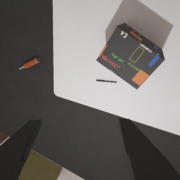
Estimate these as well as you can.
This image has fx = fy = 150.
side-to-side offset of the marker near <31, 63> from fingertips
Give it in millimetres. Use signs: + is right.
-188
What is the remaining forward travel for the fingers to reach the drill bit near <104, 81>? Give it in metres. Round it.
0.30
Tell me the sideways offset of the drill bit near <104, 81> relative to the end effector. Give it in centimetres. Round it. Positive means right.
4
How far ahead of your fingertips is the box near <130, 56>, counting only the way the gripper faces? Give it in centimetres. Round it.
20
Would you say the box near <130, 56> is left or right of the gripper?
right
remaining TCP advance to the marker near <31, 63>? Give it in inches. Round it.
14
